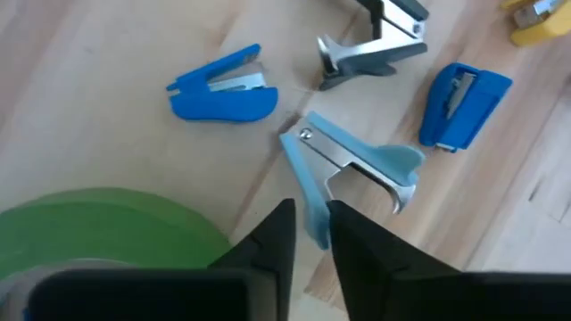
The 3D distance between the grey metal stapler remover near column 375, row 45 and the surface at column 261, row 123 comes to 0.06 m.
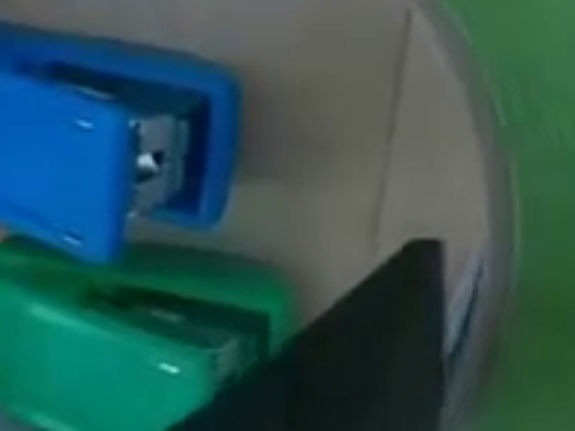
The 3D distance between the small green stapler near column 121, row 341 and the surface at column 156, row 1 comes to 0.04 m.
